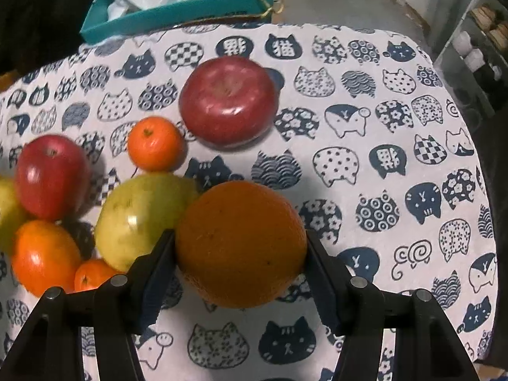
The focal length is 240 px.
**Question:** Numbering the items starting from the image's right edge, which gets number 1, the orange at pixel (241, 238) or the yellow fruit at pixel (146, 204)?
**Answer:** The orange.

**Question:** Sweeping your gaze from the left side of the picture, which of the orange at pixel (241, 238) or the yellow fruit at pixel (146, 204) would you notice later?
**Answer:** The orange.

**Question:** Does the red apple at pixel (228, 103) fail to be farther from the camera than the orange at pixel (241, 238)?
**Answer:** No.

**Question:** Imagine arms parked at each side of the frame. Which arm, right or left, would need to stretch less to reach the teal box at pixel (97, 28)?
**Answer:** Left.

**Question:** A robot ignoring depth compares the image sizes of the orange at pixel (241, 238) and the red apple. Would it underestimate or overestimate the true size of the orange at pixel (241, 238) relative to the red apple?
**Answer:** Overestimate.

